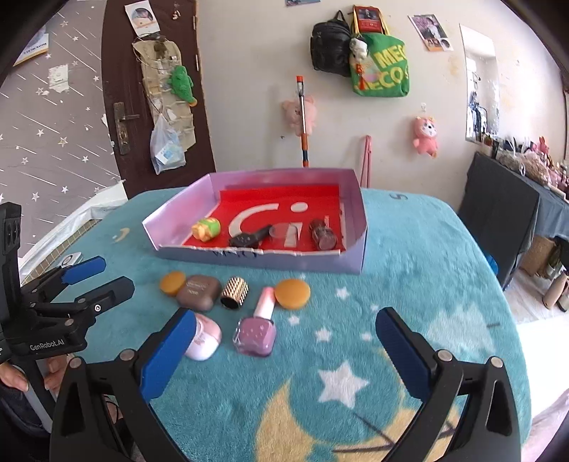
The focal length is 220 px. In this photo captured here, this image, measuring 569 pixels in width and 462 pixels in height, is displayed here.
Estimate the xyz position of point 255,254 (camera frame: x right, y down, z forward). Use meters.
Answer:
(-0.034, 0.009, 0.253)

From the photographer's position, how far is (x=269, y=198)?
17.31 inches

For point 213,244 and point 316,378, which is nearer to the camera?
point 316,378

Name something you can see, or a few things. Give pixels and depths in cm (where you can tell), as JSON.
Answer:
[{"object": "yellow-green toy", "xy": [206, 228], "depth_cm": 32.4}, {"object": "box", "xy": [358, 227]}, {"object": "ribbed gold cap", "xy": [234, 292], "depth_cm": 22.2}, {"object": "smooth pink pod", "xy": [202, 339], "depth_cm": 17.6}, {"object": "orange disc", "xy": [172, 283], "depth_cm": 24.9}, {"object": "glassy pink polish bottle", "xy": [257, 331], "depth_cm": 18.4}]

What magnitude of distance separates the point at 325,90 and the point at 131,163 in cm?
110.5

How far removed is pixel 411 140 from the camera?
3.420 feet

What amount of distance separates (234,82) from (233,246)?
1.336 meters

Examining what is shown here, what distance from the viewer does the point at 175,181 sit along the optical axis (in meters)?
1.116

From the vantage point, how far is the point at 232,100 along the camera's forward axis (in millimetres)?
1162

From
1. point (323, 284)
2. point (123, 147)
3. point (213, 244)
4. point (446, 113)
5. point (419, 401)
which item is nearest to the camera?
point (419, 401)

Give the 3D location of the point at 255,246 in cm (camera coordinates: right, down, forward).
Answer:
(-4.1, 0.0, 30.0)

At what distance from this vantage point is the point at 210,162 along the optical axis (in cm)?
141.8

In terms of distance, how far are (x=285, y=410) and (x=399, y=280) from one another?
193 mm

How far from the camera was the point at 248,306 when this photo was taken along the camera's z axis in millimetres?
232

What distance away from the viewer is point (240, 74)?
1.038 metres

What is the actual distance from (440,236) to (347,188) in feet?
0.654

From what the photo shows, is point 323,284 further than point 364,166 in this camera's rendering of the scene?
No

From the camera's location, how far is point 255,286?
25.5 cm
